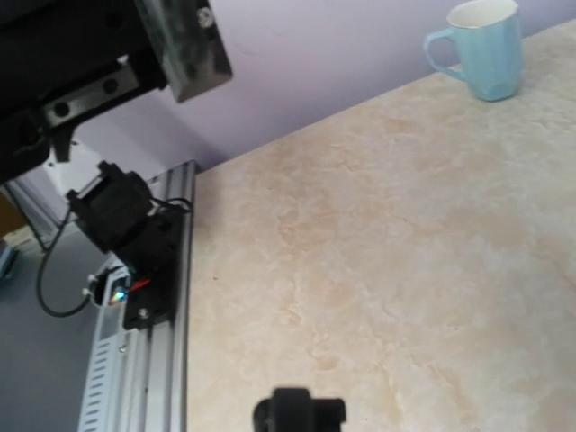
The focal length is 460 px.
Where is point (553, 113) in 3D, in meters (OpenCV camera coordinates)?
(0.314, -0.119, 0.481)

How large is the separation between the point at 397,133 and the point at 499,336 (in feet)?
1.016

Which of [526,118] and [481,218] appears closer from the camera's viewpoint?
[481,218]

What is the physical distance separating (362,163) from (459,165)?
0.399 ft

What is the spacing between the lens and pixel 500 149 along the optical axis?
0.477 meters

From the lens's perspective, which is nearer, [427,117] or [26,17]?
[26,17]

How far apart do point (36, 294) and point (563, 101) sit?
0.777 meters

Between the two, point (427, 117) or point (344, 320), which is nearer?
point (344, 320)

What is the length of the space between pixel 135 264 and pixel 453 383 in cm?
37.9

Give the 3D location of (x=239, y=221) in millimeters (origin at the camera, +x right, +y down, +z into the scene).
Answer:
(-55, 7, 577)

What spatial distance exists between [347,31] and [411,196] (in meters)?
0.295

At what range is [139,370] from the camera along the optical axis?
0.462 meters

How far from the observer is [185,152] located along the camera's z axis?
740 millimetres

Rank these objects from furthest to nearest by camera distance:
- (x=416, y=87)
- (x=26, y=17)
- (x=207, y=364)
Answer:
1. (x=416, y=87)
2. (x=207, y=364)
3. (x=26, y=17)

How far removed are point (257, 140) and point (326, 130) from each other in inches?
5.51

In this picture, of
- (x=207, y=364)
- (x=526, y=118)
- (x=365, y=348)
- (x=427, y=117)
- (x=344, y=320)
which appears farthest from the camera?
(x=427, y=117)

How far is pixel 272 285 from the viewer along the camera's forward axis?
1.563ft

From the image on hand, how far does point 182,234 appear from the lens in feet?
1.959

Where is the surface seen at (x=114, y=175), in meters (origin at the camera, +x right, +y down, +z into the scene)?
(-0.181, -0.044, 0.475)

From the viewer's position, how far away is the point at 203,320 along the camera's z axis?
48.0 centimetres

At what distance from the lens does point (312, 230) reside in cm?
51.1

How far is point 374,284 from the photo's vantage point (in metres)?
0.424

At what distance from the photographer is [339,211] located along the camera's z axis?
51.6cm
